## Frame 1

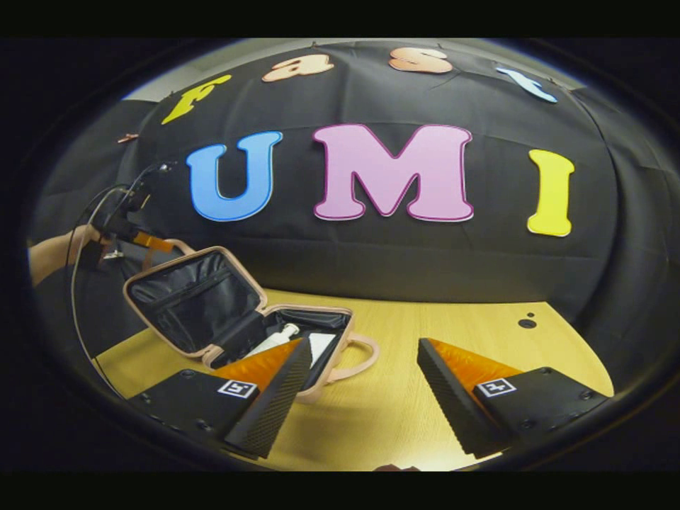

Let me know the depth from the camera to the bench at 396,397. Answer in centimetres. 28.3 cm
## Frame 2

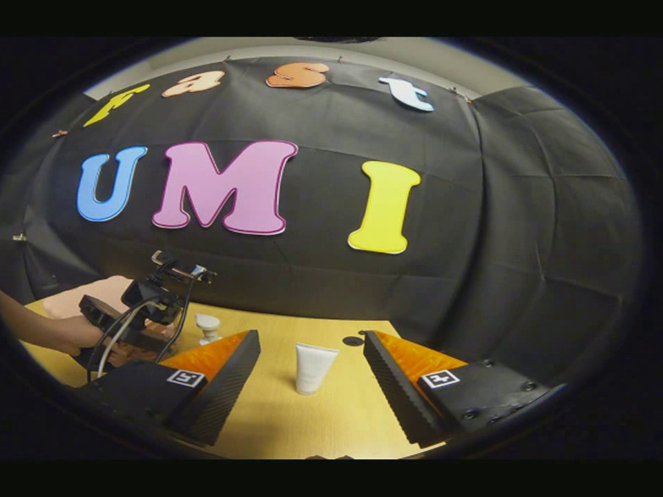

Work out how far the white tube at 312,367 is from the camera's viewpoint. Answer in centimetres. 26.6 cm
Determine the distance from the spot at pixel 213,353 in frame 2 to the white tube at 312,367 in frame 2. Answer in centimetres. 22.6 cm
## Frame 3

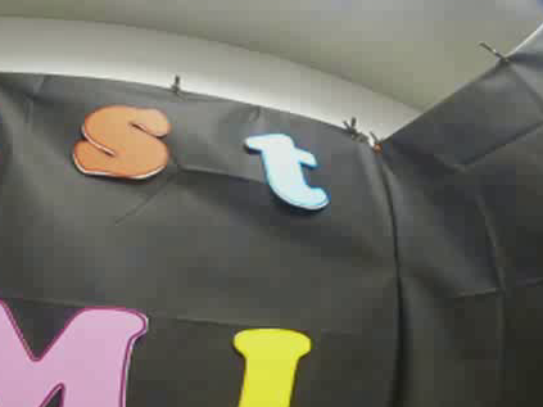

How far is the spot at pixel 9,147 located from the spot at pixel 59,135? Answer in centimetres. 11.2 cm
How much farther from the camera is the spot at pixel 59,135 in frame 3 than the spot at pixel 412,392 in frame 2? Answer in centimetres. 64.2 cm
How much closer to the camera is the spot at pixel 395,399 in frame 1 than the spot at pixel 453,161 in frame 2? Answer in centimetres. 24.0 cm
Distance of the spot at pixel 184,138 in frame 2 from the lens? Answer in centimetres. 37.7 cm
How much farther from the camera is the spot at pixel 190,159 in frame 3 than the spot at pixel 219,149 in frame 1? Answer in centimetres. 31.6 cm
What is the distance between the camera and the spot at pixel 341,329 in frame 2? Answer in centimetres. 56.1 cm
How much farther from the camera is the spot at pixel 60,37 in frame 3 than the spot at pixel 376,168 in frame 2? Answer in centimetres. 52.0 cm
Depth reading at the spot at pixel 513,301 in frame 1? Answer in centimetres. 51.5 cm
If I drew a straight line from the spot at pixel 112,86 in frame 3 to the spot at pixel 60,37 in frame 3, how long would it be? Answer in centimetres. 43.3 cm
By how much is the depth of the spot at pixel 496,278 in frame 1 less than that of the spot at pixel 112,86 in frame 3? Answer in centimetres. 34.0 cm
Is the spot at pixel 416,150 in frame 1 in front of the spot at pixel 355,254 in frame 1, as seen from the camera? yes
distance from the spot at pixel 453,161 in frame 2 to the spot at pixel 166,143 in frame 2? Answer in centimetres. 87.8 cm
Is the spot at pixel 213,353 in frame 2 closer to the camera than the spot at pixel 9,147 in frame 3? yes
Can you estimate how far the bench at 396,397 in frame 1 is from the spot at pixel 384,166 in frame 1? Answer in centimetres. 53.8 cm
